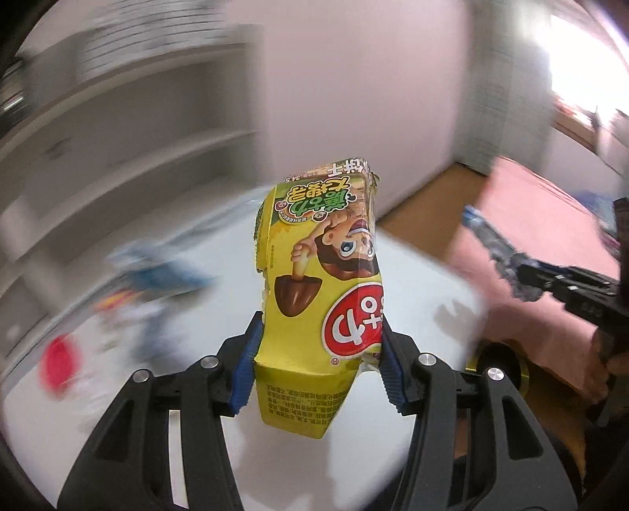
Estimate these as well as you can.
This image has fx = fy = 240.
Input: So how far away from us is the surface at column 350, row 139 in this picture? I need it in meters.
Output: Estimated at 0.902 m.
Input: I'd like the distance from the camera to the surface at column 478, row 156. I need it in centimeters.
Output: 220.8 cm from the camera.
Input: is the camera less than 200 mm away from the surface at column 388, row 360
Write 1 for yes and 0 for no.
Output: 1
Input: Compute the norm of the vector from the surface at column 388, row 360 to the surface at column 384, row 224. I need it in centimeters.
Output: Somewhere around 145.9 cm.
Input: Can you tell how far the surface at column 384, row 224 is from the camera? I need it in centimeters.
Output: Maybe 146.4 cm.
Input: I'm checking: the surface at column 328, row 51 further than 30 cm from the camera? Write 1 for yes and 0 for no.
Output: 1
